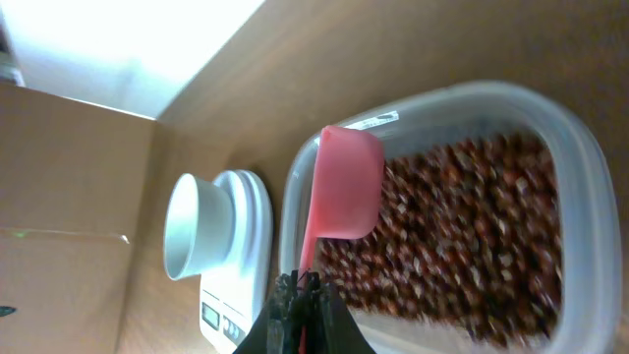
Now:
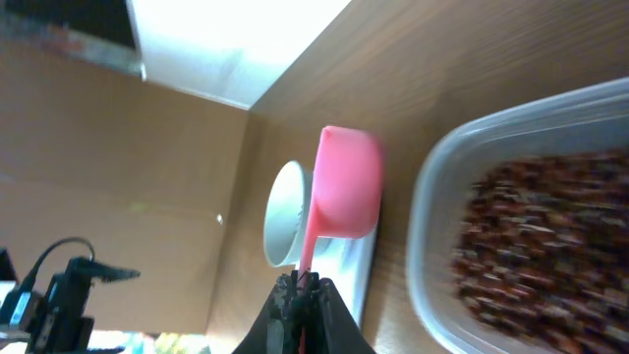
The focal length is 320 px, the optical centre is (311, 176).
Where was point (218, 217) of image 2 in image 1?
[123, 236]
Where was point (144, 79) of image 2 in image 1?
[22, 85]
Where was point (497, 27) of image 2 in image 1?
[358, 52]
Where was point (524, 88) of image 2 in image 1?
[376, 105]
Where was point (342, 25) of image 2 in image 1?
[240, 39]
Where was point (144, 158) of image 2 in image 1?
[26, 177]
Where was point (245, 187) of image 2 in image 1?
[152, 202]
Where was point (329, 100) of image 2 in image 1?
[231, 112]
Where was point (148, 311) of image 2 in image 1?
out of view
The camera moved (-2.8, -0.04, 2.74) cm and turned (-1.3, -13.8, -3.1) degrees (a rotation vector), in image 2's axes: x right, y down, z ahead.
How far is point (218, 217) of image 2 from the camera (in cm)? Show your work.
In image 1: (123, 236)
Lens distortion: small
With the camera's turn undone = (123, 236) rotated by (1.3, 13.8, 3.1) degrees = (213, 216)
Shift in x = 213 - 218 = -5 px, too small to triangulate
Depth ≈ 113.0 cm
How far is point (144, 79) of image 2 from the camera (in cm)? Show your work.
In image 1: (22, 85)
Lens distortion: small
With the camera's turn undone = (22, 85) rotated by (1.3, 13.8, 3.1) degrees = (142, 81)
Shift in x = 142 - 144 = -2 px, too small to triangulate
Depth ≈ 106.2 cm
